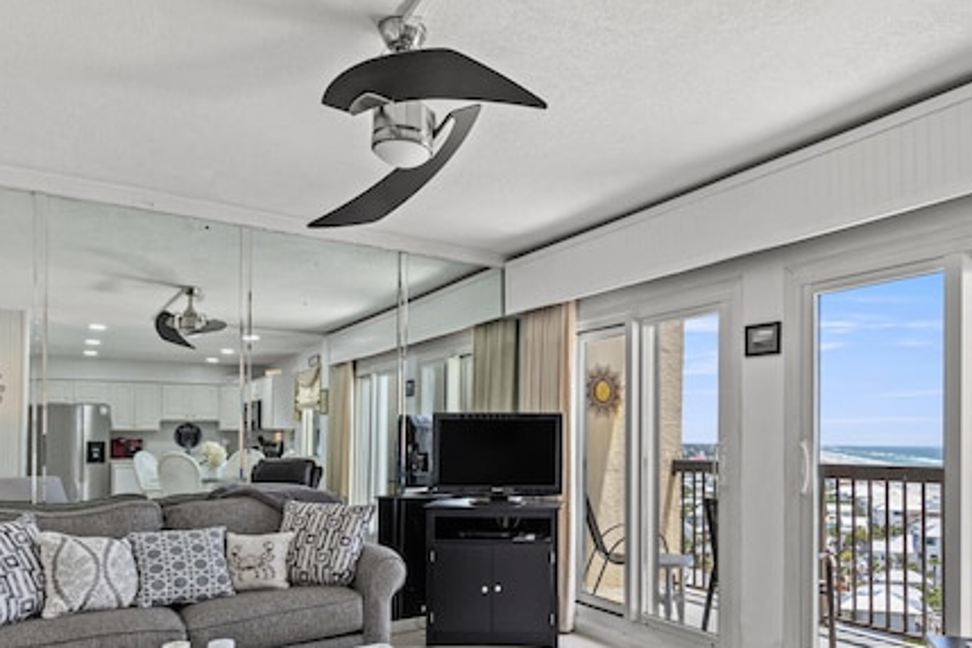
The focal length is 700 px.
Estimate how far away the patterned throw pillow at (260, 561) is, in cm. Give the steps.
Endpoints: (226, 538), (293, 538)
True span ≈ 34.2 cm
Span in pixels = 293 - 226 = 67 px
Distance = focal length * true span / span in pixels = 700 * 34.2 / 67 = 357.3 cm
